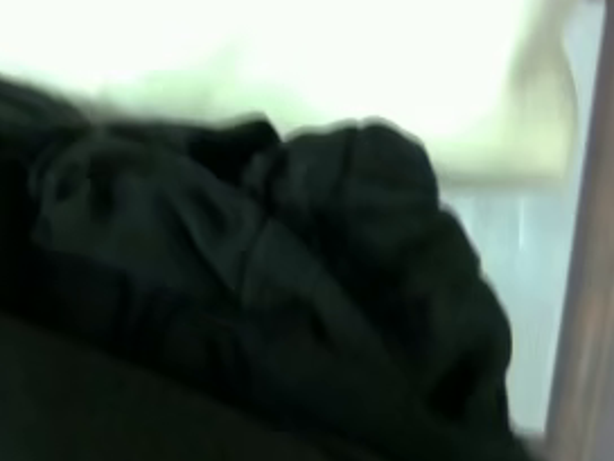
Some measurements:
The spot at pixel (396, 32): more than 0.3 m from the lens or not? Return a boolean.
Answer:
false
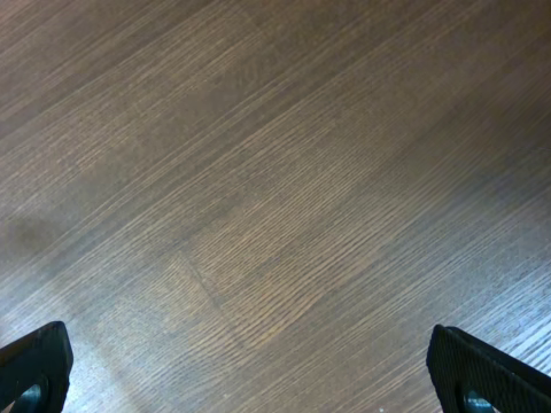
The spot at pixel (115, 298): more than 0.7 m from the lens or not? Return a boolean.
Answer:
false
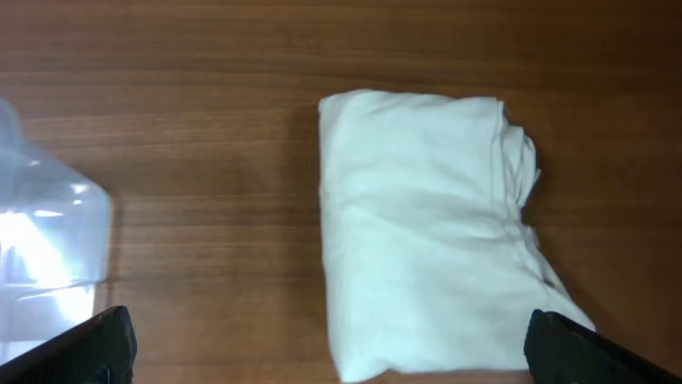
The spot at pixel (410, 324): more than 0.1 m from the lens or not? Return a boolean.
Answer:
true
